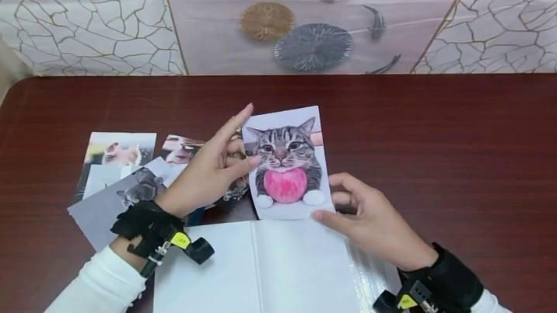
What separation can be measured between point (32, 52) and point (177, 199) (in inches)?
15.41

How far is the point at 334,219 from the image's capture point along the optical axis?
17.09 inches

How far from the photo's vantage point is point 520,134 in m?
0.620

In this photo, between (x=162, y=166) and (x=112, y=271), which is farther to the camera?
(x=162, y=166)

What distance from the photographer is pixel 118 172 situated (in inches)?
21.57

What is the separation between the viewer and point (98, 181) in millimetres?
536

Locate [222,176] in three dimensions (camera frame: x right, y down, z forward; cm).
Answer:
(-6.8, 2.7, 45.4)

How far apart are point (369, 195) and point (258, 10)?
0.320 m

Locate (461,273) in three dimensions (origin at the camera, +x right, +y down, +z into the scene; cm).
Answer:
(17.5, 12.4, 37.7)

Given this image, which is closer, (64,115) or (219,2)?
(219,2)

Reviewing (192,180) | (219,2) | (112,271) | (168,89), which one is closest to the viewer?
(112,271)

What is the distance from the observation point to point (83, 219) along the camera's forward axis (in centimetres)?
50.1

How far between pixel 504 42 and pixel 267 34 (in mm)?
366

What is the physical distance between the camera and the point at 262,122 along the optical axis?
1.590 feet

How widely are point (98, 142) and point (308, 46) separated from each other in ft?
1.224

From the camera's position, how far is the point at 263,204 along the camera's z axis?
48.2cm

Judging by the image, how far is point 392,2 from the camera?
0.517m

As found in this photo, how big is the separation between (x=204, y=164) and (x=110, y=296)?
18.7 cm

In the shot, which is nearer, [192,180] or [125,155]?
[192,180]

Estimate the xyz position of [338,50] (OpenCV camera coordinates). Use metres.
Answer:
(0.096, -0.187, 0.606)

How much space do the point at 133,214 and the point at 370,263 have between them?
0.292 m

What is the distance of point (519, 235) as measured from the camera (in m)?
0.522

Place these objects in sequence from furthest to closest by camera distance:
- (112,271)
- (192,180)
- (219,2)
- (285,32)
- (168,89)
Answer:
(168,89)
(285,32)
(219,2)
(192,180)
(112,271)
